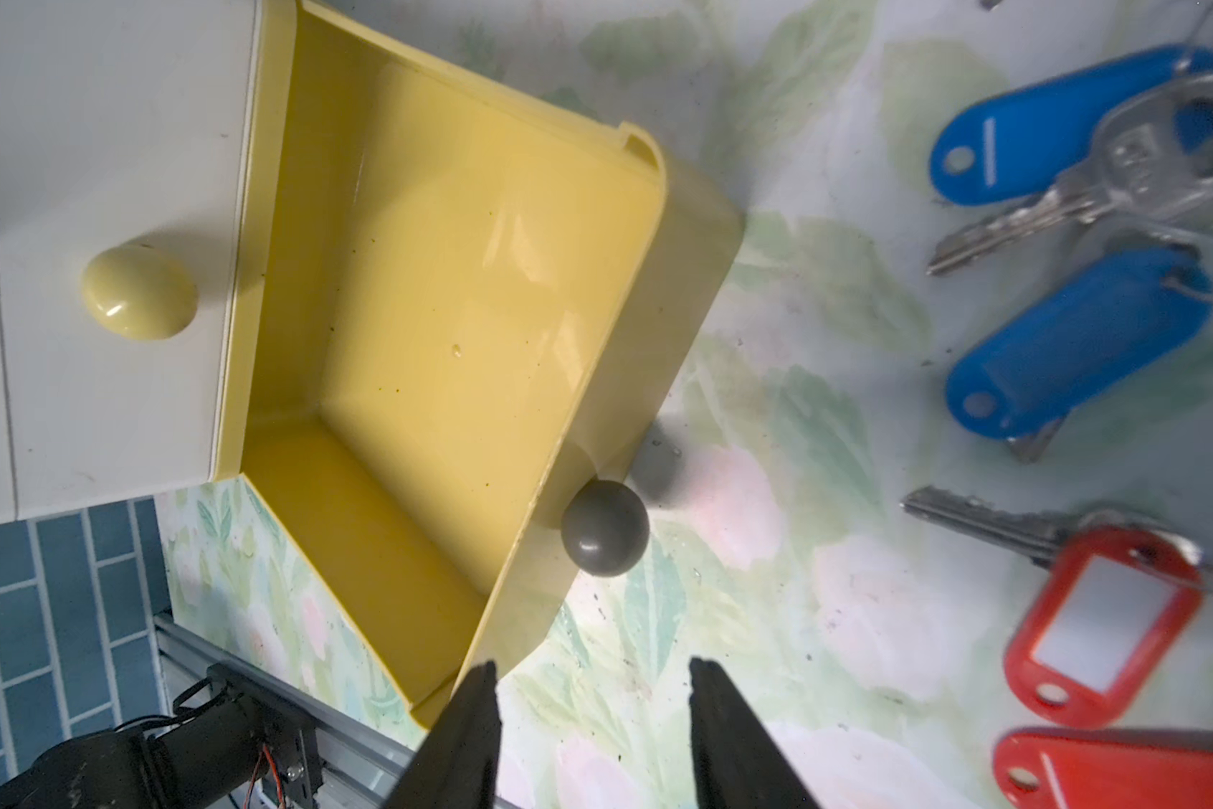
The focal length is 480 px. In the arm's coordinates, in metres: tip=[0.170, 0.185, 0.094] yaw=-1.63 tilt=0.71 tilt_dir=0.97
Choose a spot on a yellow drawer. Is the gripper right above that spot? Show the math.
Yellow drawer: at (485, 255)
Going straight down, the gripper lands at: (732, 543)
Offset right in the picture ≈ -0.110 m
Offset up in the picture ≈ 0.097 m
Picture right, in the arm's axes = (cos(yaw), sin(yaw)) = (cos(-1.63), sin(-1.63)) = (-0.059, -0.998)
Picture up, in the arm's axes = (-sin(yaw), cos(yaw)) = (0.998, -0.059)
Move = offset right * picture right + offset up * picture up = -0.110 * (-0.059, -0.998) + 0.097 * (0.998, -0.059) = (0.103, 0.104) m
Goal = tip + move = (0.170, 0.185) + (0.103, 0.104) = (0.273, 0.289) m
Length of the move = sqrt(0.103^2 + 0.104^2) = 0.146 m
Lined up (within 0.02 m)? 0.146 >= 0.02, so no
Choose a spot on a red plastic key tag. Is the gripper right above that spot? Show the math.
Red plastic key tag: at (1121, 596)
Going straight down, the gripper lands at: (732, 543)
Offset right in the picture ≈ 0.089 m
Offset up in the picture ≈ 0.009 m (as if seen from straight overhead; perspective puts the point's pixel below the landing spot)
Picture right, in the arm's axes = (cos(yaw), sin(yaw)) = (cos(-1.63), sin(-1.63)) = (-0.059, -0.998)
Picture up, in the arm's axes = (-sin(yaw), cos(yaw)) = (0.998, -0.059)
Move = offset right * picture right + offset up * picture up = 0.089 * (-0.059, -0.998) + 0.009 * (0.998, -0.059) = (0.004, -0.089) m
Goal = tip + move = (0.170, 0.185) + (0.004, -0.089) = (0.174, 0.096) m
Length of the move = sqrt(0.004^2 + (-0.089)^2) = 0.089 m
Lined up (within 0.02 m)? 0.089 >= 0.02, so no
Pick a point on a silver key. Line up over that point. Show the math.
Silver key: at (1140, 174)
Going straight down, the gripper lands at: (732, 543)
Offset right in the picture ≈ 0.083 m
Offset up in the picture ≈ 0.095 m
Picture right, in the arm's axes = (cos(yaw), sin(yaw)) = (cos(-1.63), sin(-1.63)) = (-0.059, -0.998)
Picture up, in the arm's axes = (-sin(yaw), cos(yaw)) = (0.998, -0.059)
Move = offset right * picture right + offset up * picture up = 0.083 * (-0.059, -0.998) + 0.095 * (0.998, -0.059) = (0.090, -0.088) m
Goal = tip + move = (0.170, 0.185) + (0.090, -0.088) = (0.260, 0.097) m
Length of the move = sqrt(0.090^2 + (-0.088)^2) = 0.126 m
Lined up before the move (within 0.02 m)? 0.126 >= 0.02, so no
